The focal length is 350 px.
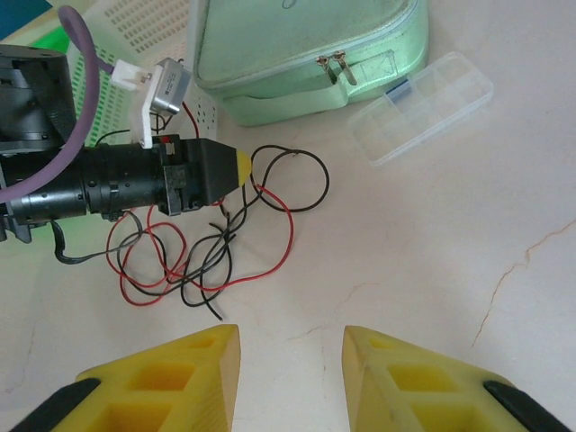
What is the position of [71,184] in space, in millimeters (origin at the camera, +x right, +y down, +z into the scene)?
(-145, -22, 236)

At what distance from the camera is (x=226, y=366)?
78 millimetres

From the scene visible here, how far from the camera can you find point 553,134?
0.293 metres

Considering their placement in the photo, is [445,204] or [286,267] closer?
[445,204]

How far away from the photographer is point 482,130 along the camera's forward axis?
12.65 inches

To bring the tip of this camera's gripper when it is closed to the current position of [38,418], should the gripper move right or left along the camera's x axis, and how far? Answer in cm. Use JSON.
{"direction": "left", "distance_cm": 3.9}

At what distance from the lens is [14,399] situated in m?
0.490

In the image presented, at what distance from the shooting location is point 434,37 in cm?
37.9

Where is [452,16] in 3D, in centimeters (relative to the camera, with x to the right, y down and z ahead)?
(17.9, -21.6, 37.8)

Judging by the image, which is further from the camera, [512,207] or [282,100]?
[282,100]

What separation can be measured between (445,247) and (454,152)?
9.2 cm

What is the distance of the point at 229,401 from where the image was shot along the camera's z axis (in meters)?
0.083

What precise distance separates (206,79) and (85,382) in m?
0.377

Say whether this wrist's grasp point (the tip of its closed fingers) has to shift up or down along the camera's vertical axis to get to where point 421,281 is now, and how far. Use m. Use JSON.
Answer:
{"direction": "down", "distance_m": 0.022}

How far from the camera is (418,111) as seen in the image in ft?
1.146

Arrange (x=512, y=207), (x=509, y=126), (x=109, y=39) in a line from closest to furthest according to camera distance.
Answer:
(x=512, y=207), (x=509, y=126), (x=109, y=39)

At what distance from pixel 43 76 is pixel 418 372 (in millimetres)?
264

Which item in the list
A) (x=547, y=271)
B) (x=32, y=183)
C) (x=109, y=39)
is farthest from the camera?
(x=109, y=39)

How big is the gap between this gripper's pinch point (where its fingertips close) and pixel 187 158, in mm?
226

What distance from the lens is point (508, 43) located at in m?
0.338

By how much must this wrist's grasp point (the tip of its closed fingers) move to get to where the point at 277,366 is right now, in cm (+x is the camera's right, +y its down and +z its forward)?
(-1.0, 10.9, 24.0)

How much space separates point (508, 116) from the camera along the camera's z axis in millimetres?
315

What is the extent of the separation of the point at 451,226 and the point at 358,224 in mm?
83

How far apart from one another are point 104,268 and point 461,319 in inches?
17.81

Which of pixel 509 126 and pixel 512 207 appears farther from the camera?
pixel 509 126

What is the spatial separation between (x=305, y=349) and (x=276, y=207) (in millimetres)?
153

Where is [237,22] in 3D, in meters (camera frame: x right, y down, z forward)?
(-0.057, -0.224, 0.405)
